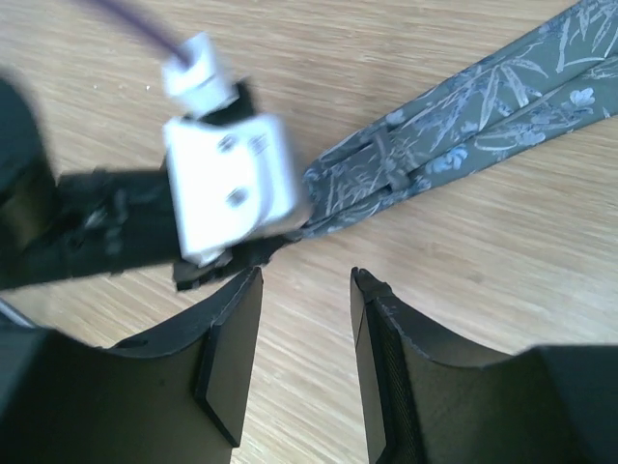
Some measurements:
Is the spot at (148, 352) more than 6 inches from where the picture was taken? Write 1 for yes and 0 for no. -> 0
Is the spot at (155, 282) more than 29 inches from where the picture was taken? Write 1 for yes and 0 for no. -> 0
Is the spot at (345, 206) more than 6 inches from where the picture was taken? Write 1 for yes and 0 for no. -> 1
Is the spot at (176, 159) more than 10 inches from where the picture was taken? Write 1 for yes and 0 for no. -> 0
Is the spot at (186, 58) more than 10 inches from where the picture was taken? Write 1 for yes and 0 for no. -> 0
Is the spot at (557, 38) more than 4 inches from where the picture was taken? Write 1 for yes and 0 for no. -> 1
